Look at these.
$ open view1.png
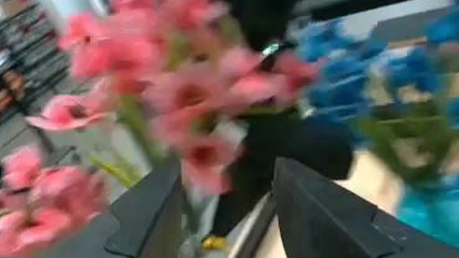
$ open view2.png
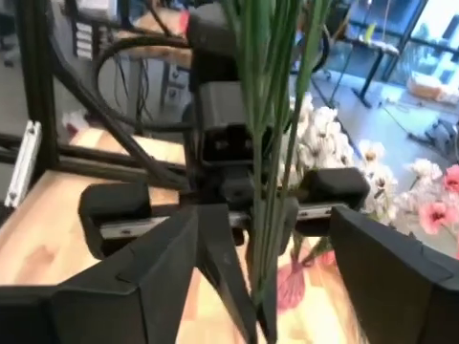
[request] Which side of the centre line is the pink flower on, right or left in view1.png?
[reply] left
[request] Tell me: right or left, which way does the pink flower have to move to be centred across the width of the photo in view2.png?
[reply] left
